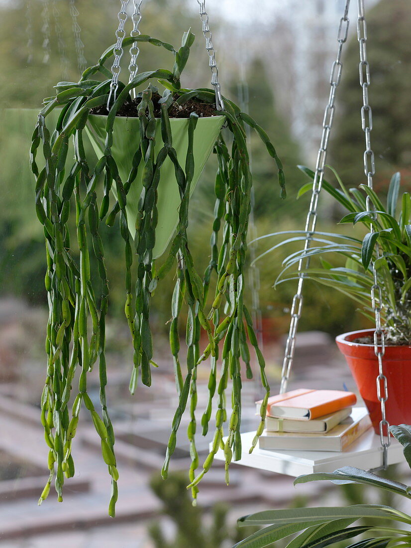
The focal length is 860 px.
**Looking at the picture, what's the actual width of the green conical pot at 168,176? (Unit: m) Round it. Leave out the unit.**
0.2

